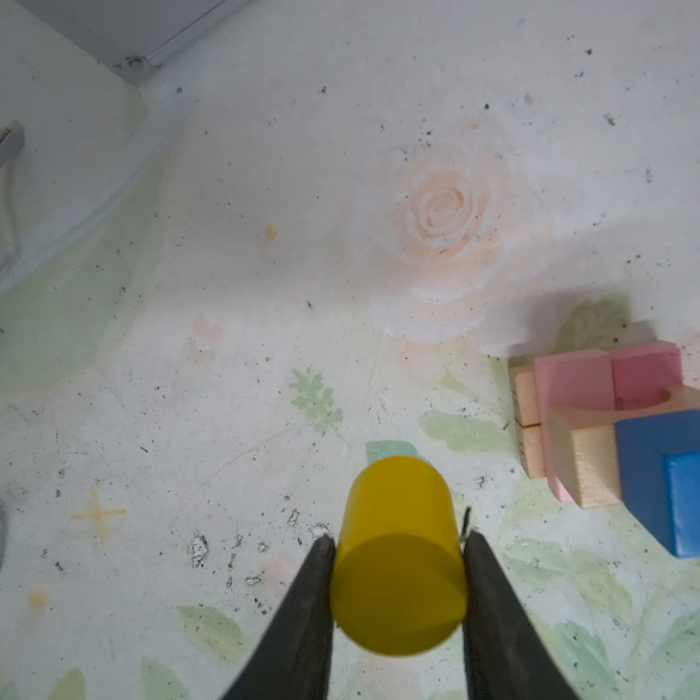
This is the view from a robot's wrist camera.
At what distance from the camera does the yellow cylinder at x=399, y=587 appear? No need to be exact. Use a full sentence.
The range from the camera to the yellow cylinder at x=399, y=587 is 8 cm.
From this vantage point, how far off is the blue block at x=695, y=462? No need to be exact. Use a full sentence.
The estimated depth of the blue block at x=695, y=462 from the camera is 11 cm.
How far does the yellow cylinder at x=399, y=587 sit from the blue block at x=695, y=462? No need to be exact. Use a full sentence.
From the blue block at x=695, y=462 to the yellow cylinder at x=399, y=587 it is 9 cm.
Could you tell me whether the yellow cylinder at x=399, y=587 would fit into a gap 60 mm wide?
yes
